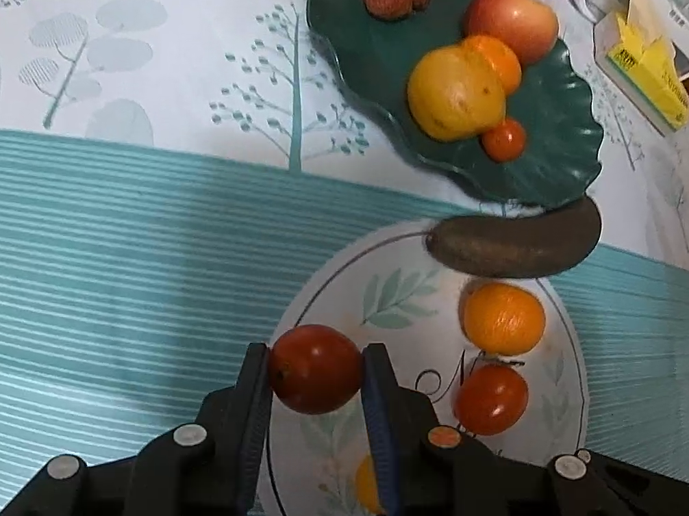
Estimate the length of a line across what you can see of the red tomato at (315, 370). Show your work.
Actual size ~ 2.6 cm
Edges: (315, 325), (315, 414)
Size in pixels = 414 - 325 = 89 px
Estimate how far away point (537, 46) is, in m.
0.23
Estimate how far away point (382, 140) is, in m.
0.22
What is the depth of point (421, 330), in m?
0.19
